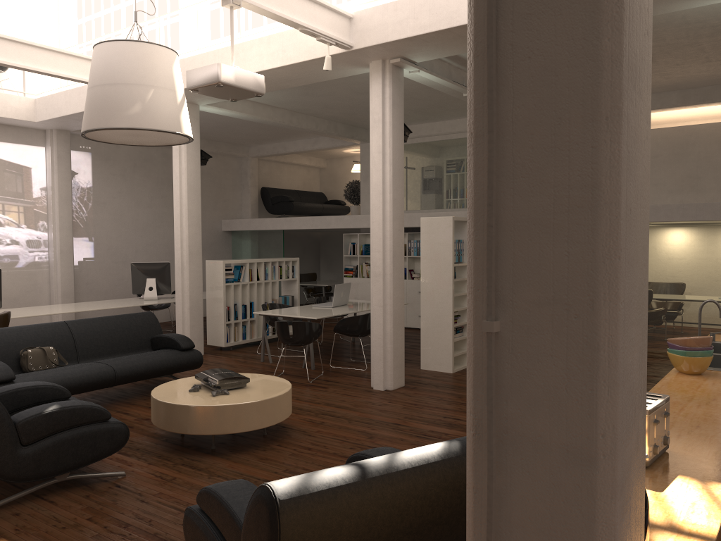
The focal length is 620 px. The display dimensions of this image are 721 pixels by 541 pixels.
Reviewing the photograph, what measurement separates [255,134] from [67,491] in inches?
524

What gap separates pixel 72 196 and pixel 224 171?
5317mm

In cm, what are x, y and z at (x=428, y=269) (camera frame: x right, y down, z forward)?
(119, -2, 1097)

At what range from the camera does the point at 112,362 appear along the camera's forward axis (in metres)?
8.87

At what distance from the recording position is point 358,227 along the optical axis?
651 inches

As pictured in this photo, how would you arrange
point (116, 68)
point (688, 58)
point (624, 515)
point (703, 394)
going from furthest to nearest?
1. point (688, 58)
2. point (116, 68)
3. point (703, 394)
4. point (624, 515)

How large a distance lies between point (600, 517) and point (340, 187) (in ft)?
71.2

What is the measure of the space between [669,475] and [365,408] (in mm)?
5803

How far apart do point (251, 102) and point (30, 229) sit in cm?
622

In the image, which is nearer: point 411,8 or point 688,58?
point 411,8

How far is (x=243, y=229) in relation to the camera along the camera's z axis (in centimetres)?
1905

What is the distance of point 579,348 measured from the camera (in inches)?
61.4

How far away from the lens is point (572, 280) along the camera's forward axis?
1.56 m

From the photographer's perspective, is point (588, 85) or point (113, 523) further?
point (113, 523)

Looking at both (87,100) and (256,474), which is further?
(87,100)

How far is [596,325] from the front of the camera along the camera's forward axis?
5.04ft

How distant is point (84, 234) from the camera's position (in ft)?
52.3

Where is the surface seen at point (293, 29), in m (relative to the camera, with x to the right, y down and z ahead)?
(-1.01, -3.64, 9.42)

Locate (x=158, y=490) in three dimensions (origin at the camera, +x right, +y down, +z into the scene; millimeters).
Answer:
(-1865, 2034, 5772)

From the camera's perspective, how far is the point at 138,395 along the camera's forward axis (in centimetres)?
935

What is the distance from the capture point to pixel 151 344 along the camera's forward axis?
33.5ft

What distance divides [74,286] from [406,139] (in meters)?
9.84

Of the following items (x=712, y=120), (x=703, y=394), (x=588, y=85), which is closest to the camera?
(x=588, y=85)
